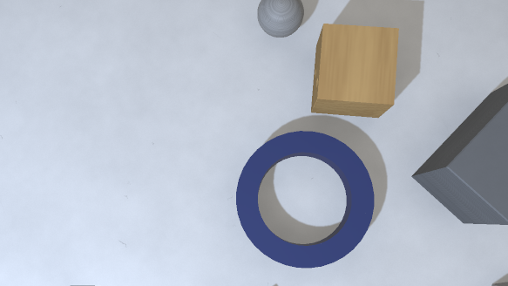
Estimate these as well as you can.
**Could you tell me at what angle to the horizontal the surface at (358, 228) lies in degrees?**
0

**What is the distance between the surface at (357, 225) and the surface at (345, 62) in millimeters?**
129

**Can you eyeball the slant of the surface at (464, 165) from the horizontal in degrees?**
0

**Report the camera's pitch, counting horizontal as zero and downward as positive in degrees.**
81

